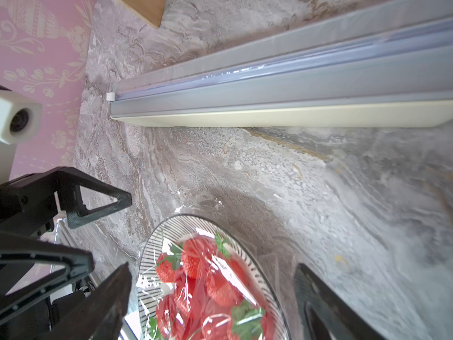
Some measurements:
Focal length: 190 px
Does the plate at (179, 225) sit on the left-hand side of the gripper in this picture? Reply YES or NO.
YES
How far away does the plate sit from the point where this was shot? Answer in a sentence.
The range from the camera to the plate is 215 mm.
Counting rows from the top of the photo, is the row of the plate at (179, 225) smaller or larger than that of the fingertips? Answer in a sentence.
The row number is smaller for the plate at (179, 225).
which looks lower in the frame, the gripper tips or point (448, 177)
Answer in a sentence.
In the frame, the gripper tips appear lower than point (448, 177).
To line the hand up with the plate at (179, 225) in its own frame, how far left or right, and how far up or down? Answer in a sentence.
The sideways and vertical offset from the gripper's axis to the plate at (179, 225) is 35 mm to the left and 64 mm down.
